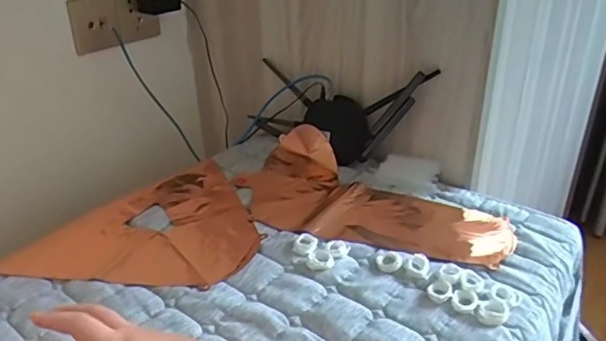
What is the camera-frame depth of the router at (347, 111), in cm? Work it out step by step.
Opposite edges: (262, 61), (440, 72)
Actual span parallel to the image plane ≈ 29.4 cm
Span in the image = √((440 - 262)² + (72 - 61)²) = 178 px
Focal length ≈ 520 px
Depth = focal length · actual span / span in the image = 520 · 29.4 / 178 = 85.9 cm
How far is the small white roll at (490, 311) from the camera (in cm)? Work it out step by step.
Opposite edges: (475, 312), (510, 311)
Actual span parallel to the image plane ≈ 3.7 cm
Span in the image = √((510 - 475)² + (312 - 311)²) = 35 px
Depth = focal length · actual span / span in the image = 520 · 3.7 / 35 = 55.0 cm
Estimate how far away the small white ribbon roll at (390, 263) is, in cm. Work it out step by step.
Opposite edges: (375, 262), (402, 262)
Actual span parallel to the image plane ≈ 3.4 cm
Span in the image = 402 - 375 = 27 px
Depth = focal length · actual span / span in the image = 520 · 3.4 / 27 = 65.5 cm
